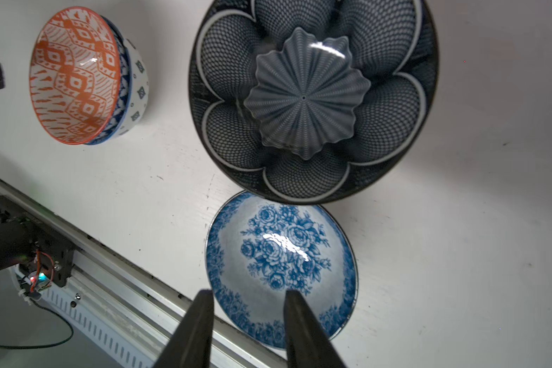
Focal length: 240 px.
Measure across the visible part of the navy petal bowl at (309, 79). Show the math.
Actual size ≈ 11.2 cm
Opposite edges: (189, 81), (436, 81)
Size in the image = 436 - 189 = 247 px
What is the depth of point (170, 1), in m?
0.25
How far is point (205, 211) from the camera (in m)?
0.26
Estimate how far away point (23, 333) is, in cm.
41.2
